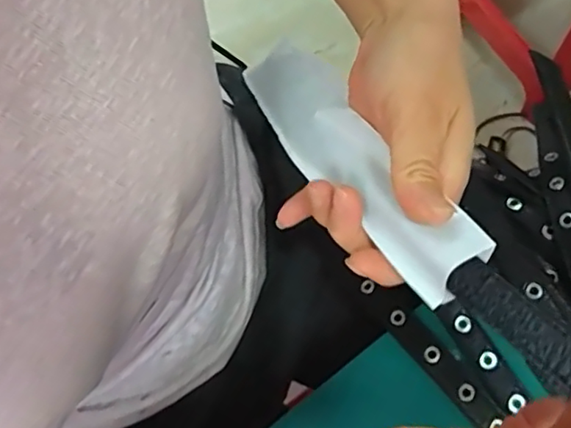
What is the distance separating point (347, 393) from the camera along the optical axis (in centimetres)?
38.5

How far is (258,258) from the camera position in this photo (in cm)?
47.1

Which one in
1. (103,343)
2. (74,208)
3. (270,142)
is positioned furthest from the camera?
(270,142)

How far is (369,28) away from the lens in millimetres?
289

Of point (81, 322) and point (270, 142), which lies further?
point (270, 142)

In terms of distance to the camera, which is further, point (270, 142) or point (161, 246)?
point (270, 142)

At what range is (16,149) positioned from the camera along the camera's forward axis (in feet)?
0.755

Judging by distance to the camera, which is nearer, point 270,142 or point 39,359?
point 39,359

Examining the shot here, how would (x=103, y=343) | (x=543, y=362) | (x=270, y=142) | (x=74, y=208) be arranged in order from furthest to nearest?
(x=270, y=142)
(x=103, y=343)
(x=74, y=208)
(x=543, y=362)

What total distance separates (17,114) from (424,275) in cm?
16.5

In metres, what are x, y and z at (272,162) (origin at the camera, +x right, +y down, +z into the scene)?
(-0.008, -0.041, 0.465)

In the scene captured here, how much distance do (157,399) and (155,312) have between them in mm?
89

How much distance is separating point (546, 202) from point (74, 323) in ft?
0.931

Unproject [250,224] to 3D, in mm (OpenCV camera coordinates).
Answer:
(-24, 7, 461)

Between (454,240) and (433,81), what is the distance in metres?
0.069

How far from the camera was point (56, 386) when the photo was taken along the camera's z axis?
27.3 cm

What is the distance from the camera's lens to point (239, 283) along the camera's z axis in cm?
45.5

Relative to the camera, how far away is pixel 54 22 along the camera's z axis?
0.222 m

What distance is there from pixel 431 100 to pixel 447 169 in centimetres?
3.1

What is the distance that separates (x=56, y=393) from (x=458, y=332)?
0.755ft

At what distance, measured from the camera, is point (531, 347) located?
0.224 meters

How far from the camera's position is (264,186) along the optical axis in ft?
1.539

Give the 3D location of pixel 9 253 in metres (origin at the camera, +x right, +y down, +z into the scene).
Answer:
(-0.103, 0.014, 0.242)
